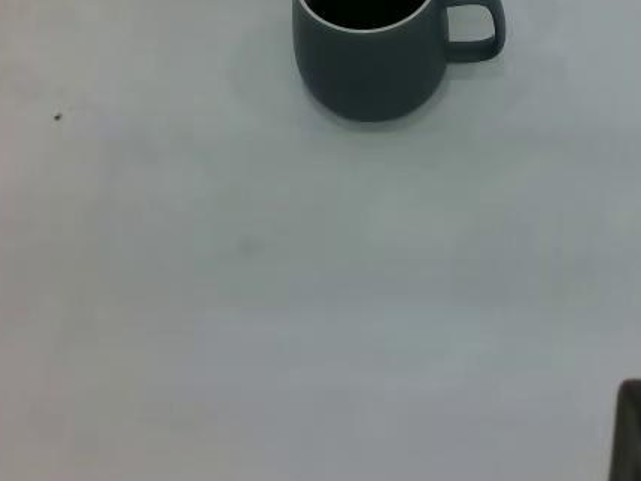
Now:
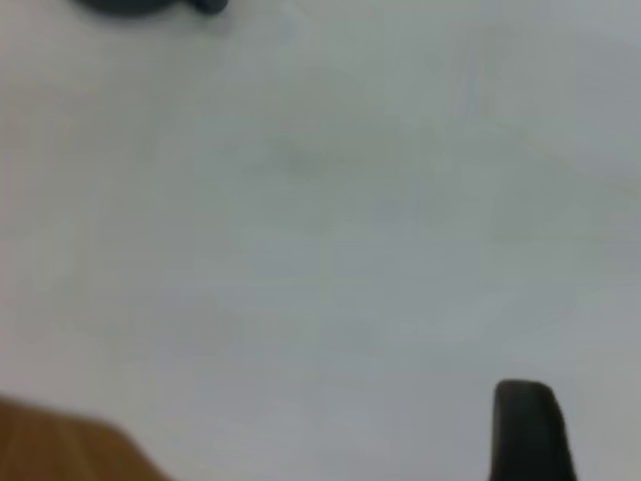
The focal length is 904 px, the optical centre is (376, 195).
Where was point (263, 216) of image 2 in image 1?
[220, 300]
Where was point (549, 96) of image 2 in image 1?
[485, 136]
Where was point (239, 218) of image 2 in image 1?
[196, 305]
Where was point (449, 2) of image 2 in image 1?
hidden
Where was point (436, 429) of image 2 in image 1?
out of view
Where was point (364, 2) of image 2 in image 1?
[291, 76]
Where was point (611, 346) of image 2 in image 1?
[589, 370]
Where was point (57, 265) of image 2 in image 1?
[15, 385]
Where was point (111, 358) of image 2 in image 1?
[82, 471]
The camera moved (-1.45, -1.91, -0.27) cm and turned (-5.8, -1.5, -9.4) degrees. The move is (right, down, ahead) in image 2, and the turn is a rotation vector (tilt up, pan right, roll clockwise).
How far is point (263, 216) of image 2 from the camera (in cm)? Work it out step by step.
Match in image 1: (220, 300)
Lens distortion: small
Without the rotation = (220, 300) rotated by (5.8, 1.5, 9.4) degrees = (237, 184)
Parallax in y = 184 − 216 = -32 px
Pixels from centre = 184 − 195 = -11 px
Depth = (focal length × move down − pixels from centre × move ahead) ÷ parallax = (904 × (-1.91) − (-11) × (-0.27)) ÷ (-32) = (-1726.64 − 2.97) ÷ (-32) = -1729.61 ÷ (-32) = 54.1 cm
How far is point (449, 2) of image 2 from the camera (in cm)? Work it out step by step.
Match in image 1: hidden, so can't triangulate
Depth ≈ 59.5 cm
